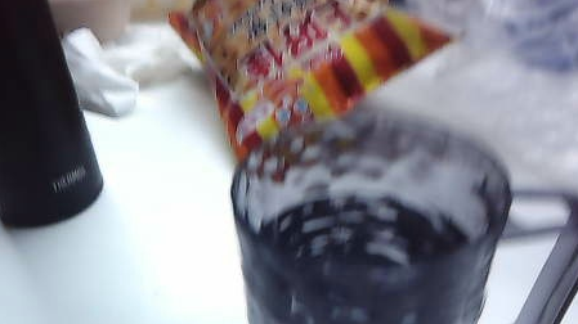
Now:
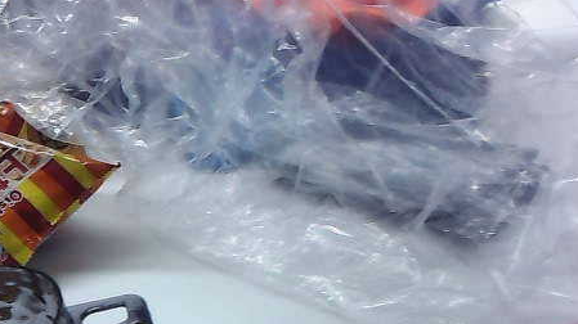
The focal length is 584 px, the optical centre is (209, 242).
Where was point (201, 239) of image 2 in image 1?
[535, 147]
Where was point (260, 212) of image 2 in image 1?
out of view
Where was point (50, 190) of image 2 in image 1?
[374, 52]
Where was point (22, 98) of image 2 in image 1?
out of view
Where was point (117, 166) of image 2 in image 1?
[457, 38]
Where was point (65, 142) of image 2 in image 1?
out of view
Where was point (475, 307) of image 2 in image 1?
out of view
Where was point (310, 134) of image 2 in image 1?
out of view
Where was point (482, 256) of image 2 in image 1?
out of view
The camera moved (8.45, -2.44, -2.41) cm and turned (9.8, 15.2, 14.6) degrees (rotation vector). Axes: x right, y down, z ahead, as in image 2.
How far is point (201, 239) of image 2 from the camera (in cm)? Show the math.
Same point in image 1: (535, 147)
Lens distortion: small
Corrected for the turn = (535, 147) rotated by (-9.8, -15.2, -14.6) degrees = (333, 200)
Disparity in x = 333 - 201 = 132 px
Pixels from centre = 333 - 209 = 124 px
Depth = (focal length · move right - pixels from centre · move ahead) / disparity = (584 · 8.45 - 124 · (-2.41)) / 132 = (4934.8 - (-298.84)) / 132 = 5233.64 / 132 = 39.6 cm
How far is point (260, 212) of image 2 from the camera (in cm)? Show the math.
Same point in image 1: out of view, so can't triangulate
Depth ≈ 40.7 cm
